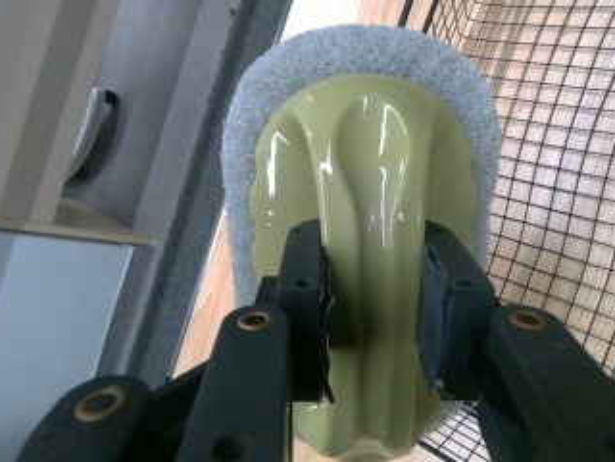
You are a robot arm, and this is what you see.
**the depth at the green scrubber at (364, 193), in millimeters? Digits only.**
88

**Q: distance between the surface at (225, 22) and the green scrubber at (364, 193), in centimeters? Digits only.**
147.5

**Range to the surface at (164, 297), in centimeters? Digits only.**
134.6

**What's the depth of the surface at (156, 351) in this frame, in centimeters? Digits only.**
133.2

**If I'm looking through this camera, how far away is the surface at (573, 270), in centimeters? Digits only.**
24.5

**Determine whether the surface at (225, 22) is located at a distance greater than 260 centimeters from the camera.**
no

